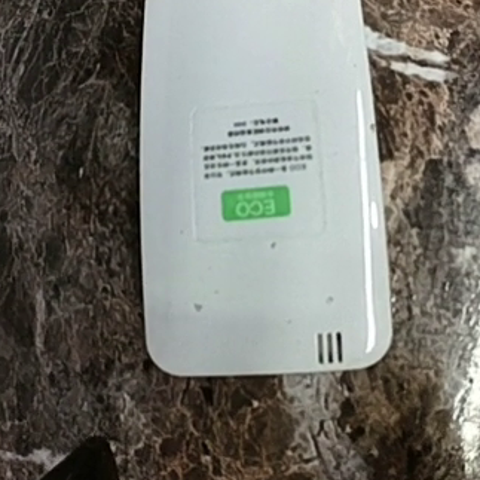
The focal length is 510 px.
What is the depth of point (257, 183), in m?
0.110
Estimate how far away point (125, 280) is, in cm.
12.6
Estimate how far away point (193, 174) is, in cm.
11.1
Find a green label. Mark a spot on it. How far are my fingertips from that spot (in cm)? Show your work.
Where the fingertips would meet: at (307, 465), depth ~ 9.2 cm
Green label: at (253, 204), depth ~ 10.9 cm
Forward = object depth - fingertip depth = 10.9 - 9.2 = 1.7 cm
Right of the fingertips ~ -1.1 cm
Down from the fingertips ~ -5.2 cm
Straight-line distance = sqrt(forward**2 + right**2 + down**2) = sqrt(1.7**2 + (-1.1)**2 + (-5.2)**2) = 5.6 cm
